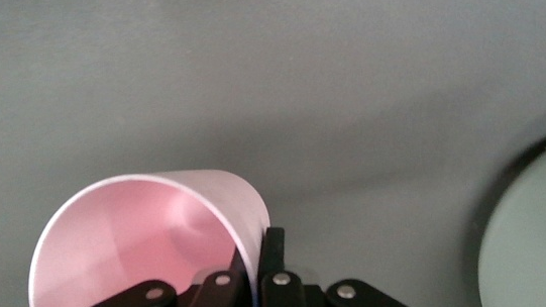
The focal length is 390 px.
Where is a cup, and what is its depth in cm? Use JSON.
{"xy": [172, 227], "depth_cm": 21.4}
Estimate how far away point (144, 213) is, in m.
0.199
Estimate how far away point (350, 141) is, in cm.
31.6
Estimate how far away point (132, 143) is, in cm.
32.5
